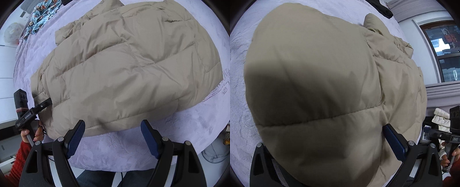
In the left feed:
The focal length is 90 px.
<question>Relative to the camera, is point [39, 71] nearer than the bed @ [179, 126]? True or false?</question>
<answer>False.</answer>
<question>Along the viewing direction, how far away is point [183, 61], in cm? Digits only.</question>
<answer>10.0</answer>
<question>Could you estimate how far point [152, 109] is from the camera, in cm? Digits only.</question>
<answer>12.9</answer>
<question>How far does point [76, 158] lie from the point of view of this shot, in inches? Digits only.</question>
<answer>8.3</answer>
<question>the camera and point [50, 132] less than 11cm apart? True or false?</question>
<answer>False.</answer>
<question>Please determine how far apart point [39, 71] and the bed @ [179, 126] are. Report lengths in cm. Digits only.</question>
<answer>42.6</answer>
